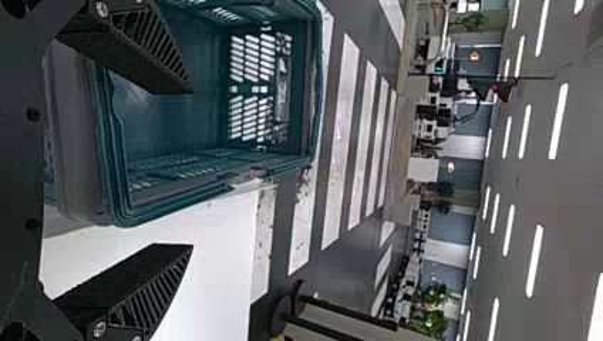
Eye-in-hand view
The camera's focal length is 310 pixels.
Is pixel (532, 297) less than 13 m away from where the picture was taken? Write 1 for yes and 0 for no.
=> 1
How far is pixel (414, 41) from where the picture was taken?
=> 6.31 m
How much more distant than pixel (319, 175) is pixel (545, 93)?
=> 3.12 m
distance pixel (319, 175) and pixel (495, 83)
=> 4.40 m
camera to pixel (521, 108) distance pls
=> 8.00 m
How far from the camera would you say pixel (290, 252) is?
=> 2.58 m
